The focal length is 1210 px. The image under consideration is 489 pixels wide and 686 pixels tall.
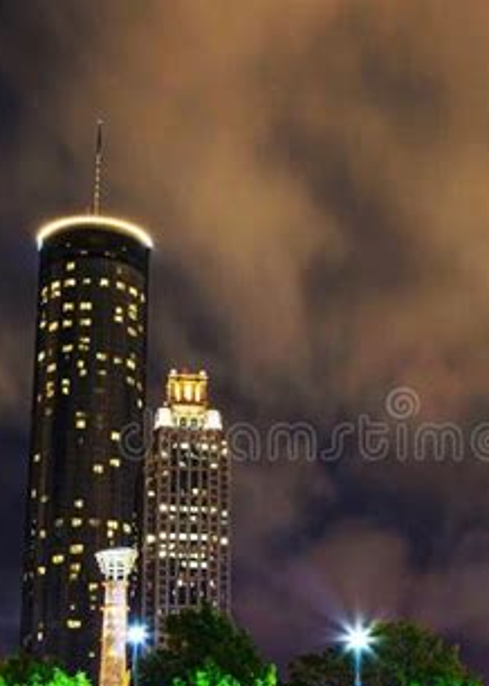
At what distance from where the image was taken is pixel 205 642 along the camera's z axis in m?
56.0

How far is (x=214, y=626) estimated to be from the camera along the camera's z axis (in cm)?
5737

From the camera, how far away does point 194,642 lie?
185 ft

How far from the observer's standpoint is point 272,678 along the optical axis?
163 feet

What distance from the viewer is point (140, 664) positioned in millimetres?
68208

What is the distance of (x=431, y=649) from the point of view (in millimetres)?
67797

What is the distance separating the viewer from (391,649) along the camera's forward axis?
222ft

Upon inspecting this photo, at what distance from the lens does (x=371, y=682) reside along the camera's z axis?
66.8 metres
